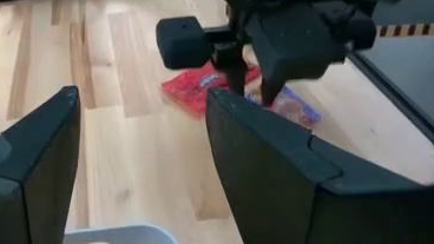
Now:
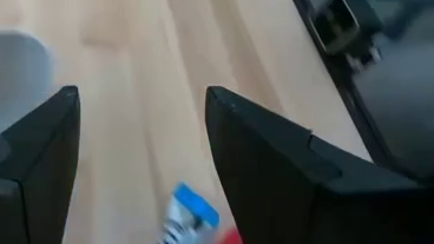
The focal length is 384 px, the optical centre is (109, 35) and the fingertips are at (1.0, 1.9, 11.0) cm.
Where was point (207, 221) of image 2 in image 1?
out of view
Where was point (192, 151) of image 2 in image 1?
out of view
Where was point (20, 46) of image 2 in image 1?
[140, 235]
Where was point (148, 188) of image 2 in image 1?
out of view
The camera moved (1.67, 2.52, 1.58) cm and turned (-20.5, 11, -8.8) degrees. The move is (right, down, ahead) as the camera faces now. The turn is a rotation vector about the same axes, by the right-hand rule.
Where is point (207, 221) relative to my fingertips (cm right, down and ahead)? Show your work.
In image 1: out of view, so can't triangulate
Depth by eye ≈ 25.5 cm
Right of the camera = (x − centre x) × depth / focal length = (207 − 109) × 25.5 / 384 = 6.5 cm
Down from the camera = (y − centre y) × depth / focal length = (221 − 35) × 25.5 / 384 = 12.4 cm
From the fingertips = (right, down, depth) − fingertips = (6.5, 12.4, 25.5) − (1.0, 1.9, 11.0) = (5.5, 10.5, 14.5) cm
Is that point where the fingertips would close? no
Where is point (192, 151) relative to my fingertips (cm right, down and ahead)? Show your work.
In image 1: out of view, so can't triangulate
Depth by eye ≈ 29.2 cm
Right of the camera = (x − centre x) × depth / focal length = (192 − 109) × 29.2 / 384 = 6.3 cm
Down from the camera = (y − centre y) × depth / focal length = (151 − 35) × 29.2 / 384 = 8.8 cm
From the fingertips = (right, down, depth) − fingertips = (6.3, 8.8, 29.2) − (1.0, 1.9, 11.0) = (5.3, 6.9, 18.2) cm
Is that point where the fingertips would close? no
